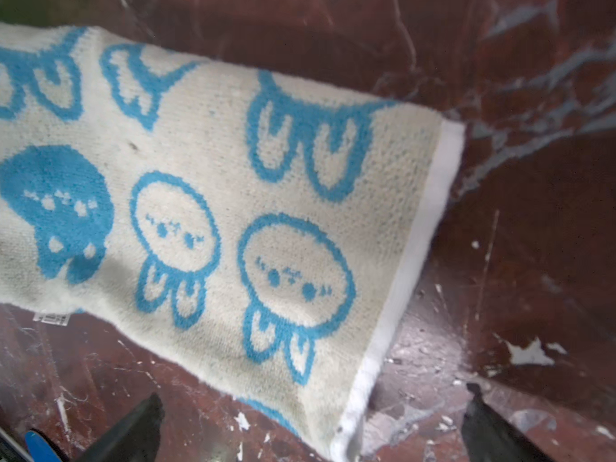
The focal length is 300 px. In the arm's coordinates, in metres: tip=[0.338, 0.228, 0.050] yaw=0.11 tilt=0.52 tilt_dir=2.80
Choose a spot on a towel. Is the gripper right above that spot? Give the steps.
Towel: at (203, 200)
Where the gripper would land: (326, 377)
Error right in the picture ≈ -0.046 m
Error up in the picture ≈ 0.058 m
Picture right, in the arm's axes = (cos(yaw), sin(yaw)) = (cos(0.11), sin(0.11)) = (0.994, 0.110)
Picture up, in the arm's axes = (-sin(yaw), cos(yaw)) = (-0.110, 0.994)
Move = error right × picture right + error up × picture up = -0.046 × (0.994, 0.110) + 0.058 × (-0.110, 0.994) = (-0.052, 0.053) m
Target = tip + move = (0.338, 0.228) + (-0.052, 0.053) = (0.286, 0.281) m
Length of the move = √((-0.052)² + 0.053²) = 0.074 m
Lined up (within 0.02 m)? 0.074 ≥ 0.02, so no
